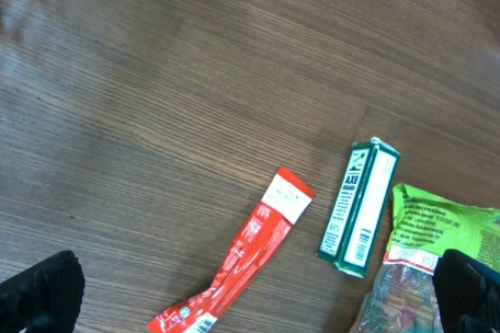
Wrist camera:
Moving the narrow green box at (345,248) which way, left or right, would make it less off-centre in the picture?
left
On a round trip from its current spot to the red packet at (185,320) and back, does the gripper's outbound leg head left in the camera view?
yes
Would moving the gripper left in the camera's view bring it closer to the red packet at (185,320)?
yes
